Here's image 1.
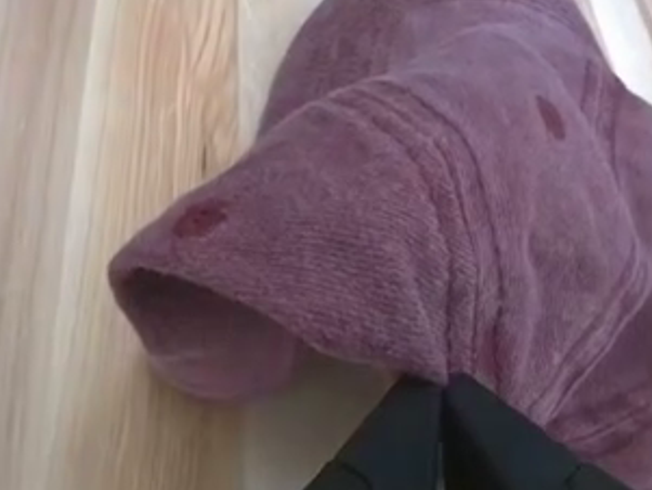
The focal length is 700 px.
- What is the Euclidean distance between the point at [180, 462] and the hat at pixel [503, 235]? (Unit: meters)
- About 0.089 m.
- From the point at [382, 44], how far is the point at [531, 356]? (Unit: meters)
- Straight line: 0.082 m.
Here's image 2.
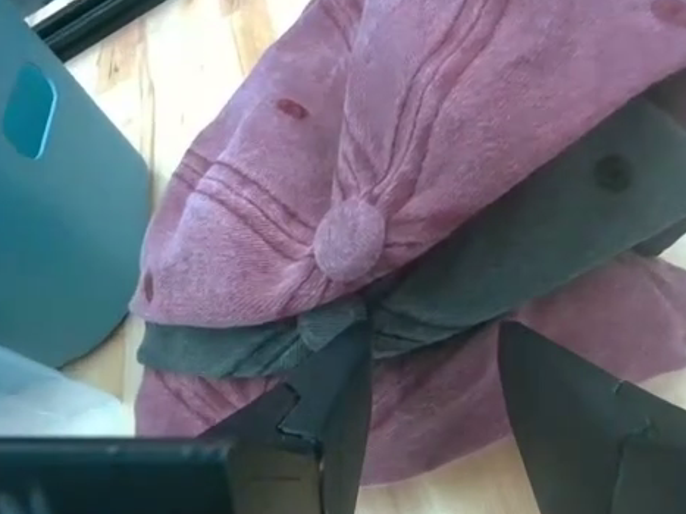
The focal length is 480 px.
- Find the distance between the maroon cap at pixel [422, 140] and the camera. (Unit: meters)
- 0.092 m, roughly.
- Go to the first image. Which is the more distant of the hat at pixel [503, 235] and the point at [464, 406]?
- The hat at pixel [503, 235], it's more distant.
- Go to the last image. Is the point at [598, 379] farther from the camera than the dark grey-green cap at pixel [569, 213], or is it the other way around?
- The dark grey-green cap at pixel [569, 213] is the more distant one.
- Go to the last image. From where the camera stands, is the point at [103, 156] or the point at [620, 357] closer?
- The nearer one is the point at [620, 357].
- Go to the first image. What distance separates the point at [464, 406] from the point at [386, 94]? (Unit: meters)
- Looks like 0.058 m.
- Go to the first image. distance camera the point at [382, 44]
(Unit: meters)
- Roughly 0.163 m.
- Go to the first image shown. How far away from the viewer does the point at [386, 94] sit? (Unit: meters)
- Looks like 0.123 m.
